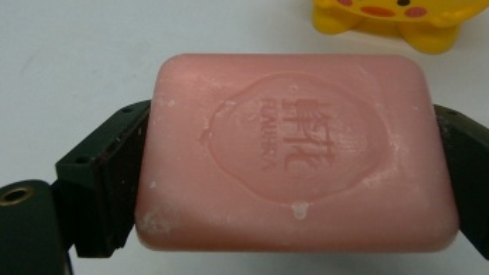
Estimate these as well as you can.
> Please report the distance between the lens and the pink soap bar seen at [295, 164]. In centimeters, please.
around 7.3cm
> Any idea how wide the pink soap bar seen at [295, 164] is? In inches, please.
around 2.0in
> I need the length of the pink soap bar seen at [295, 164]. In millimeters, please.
around 75mm
